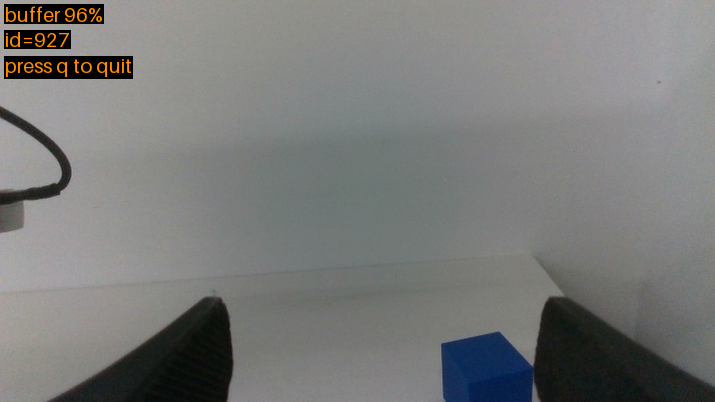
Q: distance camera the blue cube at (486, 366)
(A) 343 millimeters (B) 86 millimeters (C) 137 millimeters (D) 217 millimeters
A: A
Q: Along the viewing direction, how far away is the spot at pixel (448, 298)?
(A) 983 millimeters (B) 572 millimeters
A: B
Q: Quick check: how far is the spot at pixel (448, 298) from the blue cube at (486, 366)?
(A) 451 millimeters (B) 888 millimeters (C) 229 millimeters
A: C
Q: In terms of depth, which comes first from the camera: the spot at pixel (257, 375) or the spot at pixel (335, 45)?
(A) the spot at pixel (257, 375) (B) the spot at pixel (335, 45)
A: A
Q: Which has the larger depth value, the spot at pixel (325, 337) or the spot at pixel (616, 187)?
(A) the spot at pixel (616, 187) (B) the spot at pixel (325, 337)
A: A
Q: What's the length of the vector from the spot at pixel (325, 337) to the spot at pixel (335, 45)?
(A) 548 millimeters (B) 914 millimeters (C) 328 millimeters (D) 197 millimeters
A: C
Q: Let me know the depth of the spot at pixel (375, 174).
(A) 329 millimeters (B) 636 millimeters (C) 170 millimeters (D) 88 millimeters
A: B
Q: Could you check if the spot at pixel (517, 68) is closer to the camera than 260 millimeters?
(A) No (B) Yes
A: A
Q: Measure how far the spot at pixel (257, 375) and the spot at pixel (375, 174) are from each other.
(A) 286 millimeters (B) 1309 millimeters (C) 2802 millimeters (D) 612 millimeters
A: A
